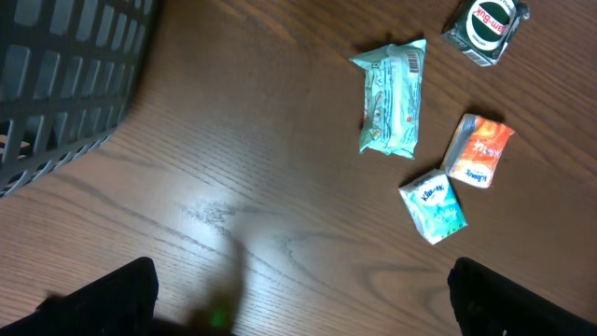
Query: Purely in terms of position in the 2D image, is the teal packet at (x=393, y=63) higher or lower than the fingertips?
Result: higher
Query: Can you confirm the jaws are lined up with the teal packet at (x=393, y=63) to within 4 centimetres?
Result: no
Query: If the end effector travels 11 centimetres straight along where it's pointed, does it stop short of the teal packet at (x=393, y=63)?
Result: yes
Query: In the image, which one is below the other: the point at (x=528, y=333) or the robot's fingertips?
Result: the point at (x=528, y=333)
